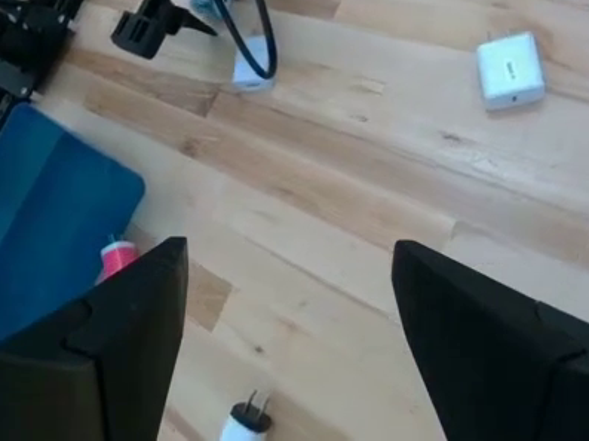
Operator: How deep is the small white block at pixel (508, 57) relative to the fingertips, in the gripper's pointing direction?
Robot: Around 26.5 centimetres forward.
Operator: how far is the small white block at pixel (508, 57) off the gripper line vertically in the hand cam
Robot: Looks like 1.4 centimetres up.
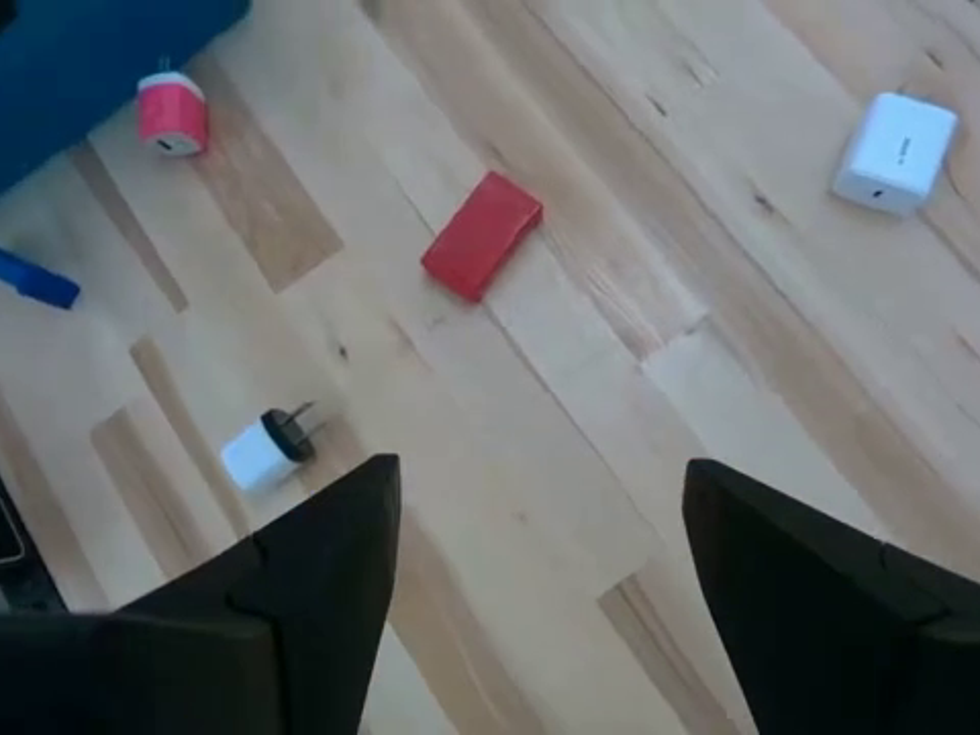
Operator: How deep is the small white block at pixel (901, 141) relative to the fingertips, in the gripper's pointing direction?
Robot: Around 23.5 centimetres forward.
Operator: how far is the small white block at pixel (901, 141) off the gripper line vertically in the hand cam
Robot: Looks like 4.8 centimetres up.
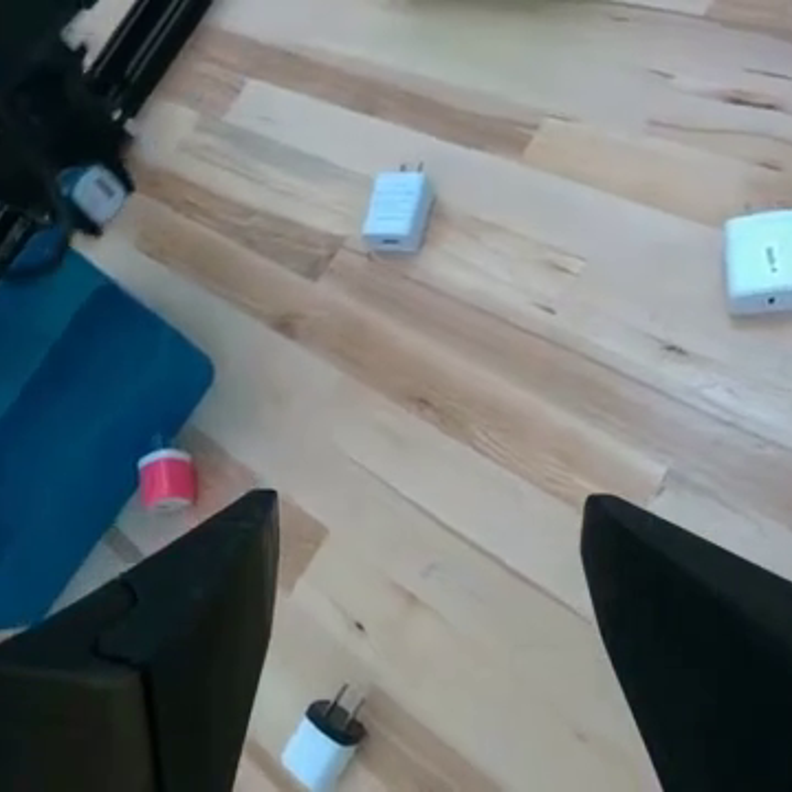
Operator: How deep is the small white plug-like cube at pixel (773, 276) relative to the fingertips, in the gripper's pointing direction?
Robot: Around 25.4 centimetres forward.
